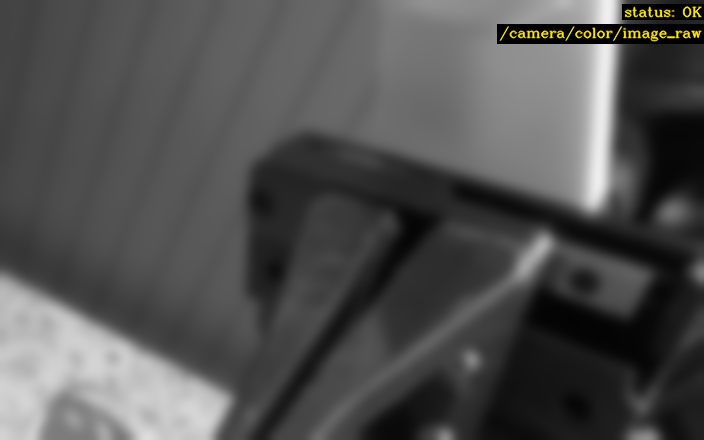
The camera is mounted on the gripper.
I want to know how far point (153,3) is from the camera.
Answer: ~59.4 cm
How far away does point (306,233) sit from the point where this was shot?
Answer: ~13.9 cm
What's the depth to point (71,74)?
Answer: ~61.6 cm
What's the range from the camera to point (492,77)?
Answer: ~14.1 cm
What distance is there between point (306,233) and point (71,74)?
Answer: ~57.8 cm
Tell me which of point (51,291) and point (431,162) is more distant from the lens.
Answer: point (51,291)
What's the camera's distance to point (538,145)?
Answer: ~14.7 cm
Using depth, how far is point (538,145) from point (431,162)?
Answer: ~2.5 cm
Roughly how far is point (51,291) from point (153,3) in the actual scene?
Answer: ~36.8 cm
